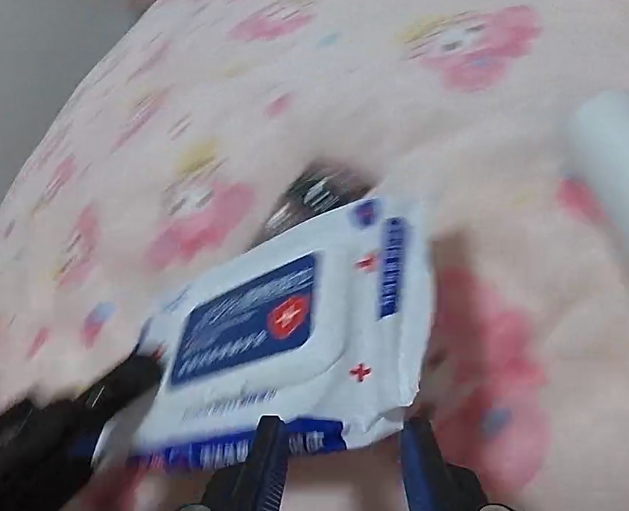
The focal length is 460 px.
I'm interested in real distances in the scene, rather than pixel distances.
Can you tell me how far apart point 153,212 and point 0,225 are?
20.79 inches

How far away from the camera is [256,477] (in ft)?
0.275

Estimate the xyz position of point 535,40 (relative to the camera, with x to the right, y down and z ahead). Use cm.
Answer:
(11.8, -12.3, 21.3)

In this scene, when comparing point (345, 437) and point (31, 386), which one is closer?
point (345, 437)

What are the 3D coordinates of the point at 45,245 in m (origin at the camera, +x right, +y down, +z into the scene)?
(-0.292, -0.019, 0.439)

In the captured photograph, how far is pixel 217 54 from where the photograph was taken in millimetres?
423

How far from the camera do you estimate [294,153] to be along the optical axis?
272 millimetres

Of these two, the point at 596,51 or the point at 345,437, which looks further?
the point at 596,51

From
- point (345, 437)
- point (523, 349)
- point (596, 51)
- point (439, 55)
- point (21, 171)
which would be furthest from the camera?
point (21, 171)

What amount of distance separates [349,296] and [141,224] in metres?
0.241

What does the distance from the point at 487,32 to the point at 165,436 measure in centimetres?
26.9

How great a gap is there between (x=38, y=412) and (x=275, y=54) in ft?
1.042

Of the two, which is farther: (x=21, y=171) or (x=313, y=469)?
(x=21, y=171)

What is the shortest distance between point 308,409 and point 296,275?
0.156 feet

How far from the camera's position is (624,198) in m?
0.120

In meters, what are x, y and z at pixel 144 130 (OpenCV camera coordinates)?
(-0.168, -0.126, 0.421)

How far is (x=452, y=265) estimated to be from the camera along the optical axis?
0.177 metres

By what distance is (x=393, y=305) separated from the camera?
0.126 metres

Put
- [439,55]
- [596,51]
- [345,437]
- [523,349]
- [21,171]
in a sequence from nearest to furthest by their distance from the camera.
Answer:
[345,437] → [523,349] → [596,51] → [439,55] → [21,171]

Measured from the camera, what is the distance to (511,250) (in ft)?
0.542

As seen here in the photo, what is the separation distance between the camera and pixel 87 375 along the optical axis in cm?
27.7

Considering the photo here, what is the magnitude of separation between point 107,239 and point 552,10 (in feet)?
1.178

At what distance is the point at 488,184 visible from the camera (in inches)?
7.30
